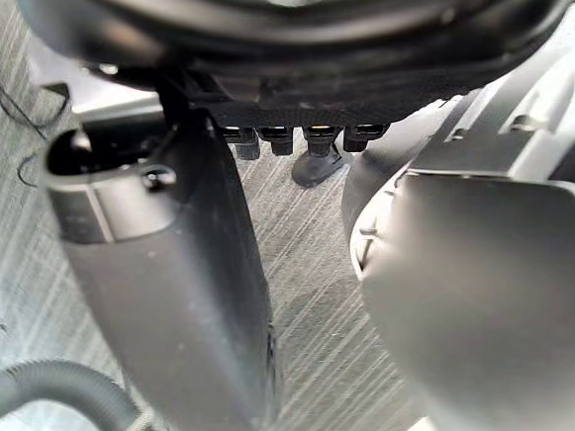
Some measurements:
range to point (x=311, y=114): 7.7 cm.
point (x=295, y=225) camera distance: 63.0 cm.
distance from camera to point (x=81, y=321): 78.2 cm.
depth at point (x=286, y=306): 67.7 cm.
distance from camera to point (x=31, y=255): 76.6 cm.
